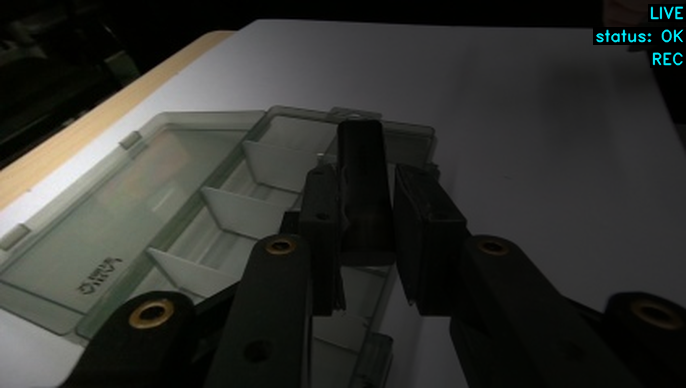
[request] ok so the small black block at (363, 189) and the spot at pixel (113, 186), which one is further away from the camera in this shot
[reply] The spot at pixel (113, 186)
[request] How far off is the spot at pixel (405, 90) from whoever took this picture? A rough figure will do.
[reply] About 36 cm
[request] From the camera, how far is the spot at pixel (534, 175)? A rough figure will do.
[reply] About 26 cm
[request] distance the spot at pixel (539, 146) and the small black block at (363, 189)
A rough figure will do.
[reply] About 24 cm
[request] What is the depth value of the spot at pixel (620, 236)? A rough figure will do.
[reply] About 22 cm
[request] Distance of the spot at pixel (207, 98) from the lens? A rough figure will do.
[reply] About 38 cm
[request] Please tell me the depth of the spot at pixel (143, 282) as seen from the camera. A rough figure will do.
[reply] About 19 cm
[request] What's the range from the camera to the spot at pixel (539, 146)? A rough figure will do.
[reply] About 29 cm
